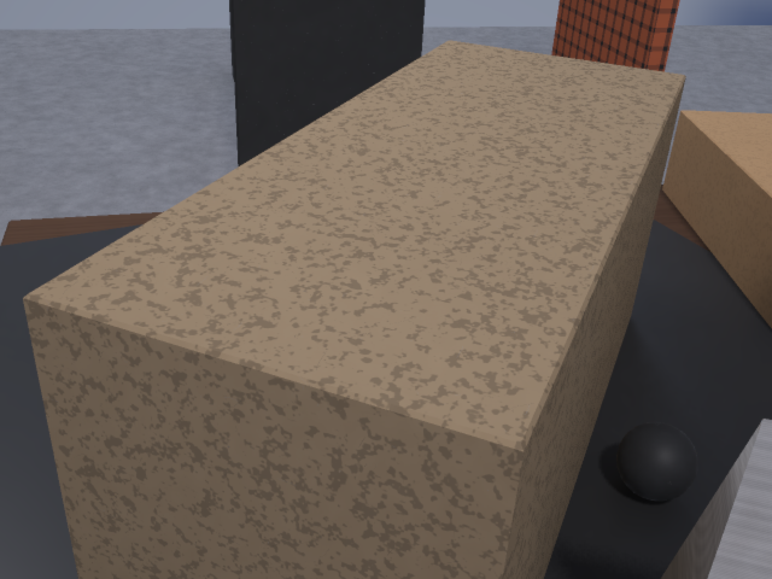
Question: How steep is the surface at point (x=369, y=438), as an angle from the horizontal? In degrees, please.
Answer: 90°

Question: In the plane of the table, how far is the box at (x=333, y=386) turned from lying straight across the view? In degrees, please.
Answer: 67°

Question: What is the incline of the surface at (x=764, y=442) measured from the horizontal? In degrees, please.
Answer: 90°

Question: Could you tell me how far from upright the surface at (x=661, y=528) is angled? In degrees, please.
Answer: 90°

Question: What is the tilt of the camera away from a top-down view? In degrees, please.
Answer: 60°

